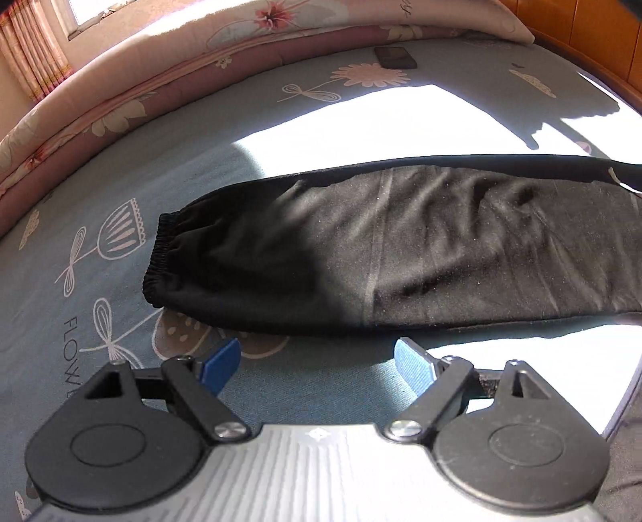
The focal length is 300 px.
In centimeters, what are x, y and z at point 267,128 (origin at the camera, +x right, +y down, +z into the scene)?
(-7.6, -20.8, 40.2)

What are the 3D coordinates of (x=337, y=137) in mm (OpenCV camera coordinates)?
(23, -174, 365)

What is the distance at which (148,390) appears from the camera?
0.082 m

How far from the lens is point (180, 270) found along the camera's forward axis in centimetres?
25.4

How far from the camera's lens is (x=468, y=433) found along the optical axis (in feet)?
0.179

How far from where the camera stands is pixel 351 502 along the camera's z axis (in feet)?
0.135

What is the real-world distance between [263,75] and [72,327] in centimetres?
58.9

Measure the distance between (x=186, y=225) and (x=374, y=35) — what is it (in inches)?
26.04

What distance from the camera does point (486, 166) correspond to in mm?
307

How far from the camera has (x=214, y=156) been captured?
382 mm

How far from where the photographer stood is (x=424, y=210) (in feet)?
0.921

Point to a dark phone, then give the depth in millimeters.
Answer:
(395,57), 525 millimeters

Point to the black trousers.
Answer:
[401,249]

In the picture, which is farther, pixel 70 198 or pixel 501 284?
pixel 70 198

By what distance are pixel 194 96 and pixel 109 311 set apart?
48.8cm

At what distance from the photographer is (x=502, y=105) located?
392mm

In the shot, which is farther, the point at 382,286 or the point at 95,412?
the point at 382,286

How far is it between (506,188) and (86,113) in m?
0.775

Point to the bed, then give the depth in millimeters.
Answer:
(280, 133), 389 millimeters

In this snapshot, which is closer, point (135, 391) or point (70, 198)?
point (135, 391)
